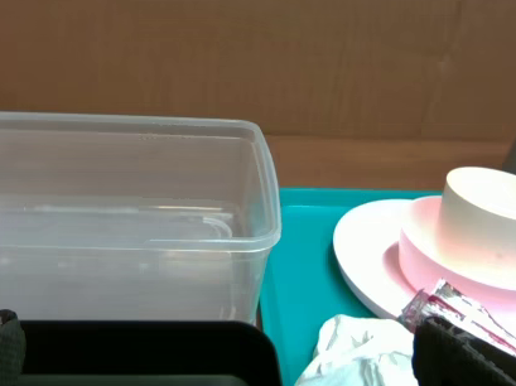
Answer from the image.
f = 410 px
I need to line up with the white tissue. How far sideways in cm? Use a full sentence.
The side-to-side move that centers the gripper on the white tissue is 7.8 cm to the right.

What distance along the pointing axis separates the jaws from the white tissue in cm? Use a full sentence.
The white tissue lies ahead of the gripper tips, along the gripper axis, by 8.9 cm.

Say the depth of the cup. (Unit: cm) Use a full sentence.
In this image, the depth of the cup is roughly 28.9 cm.

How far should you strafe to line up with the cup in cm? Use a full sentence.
Measured sideways from the fingers, the position of the cup is 18.0 cm to the right.

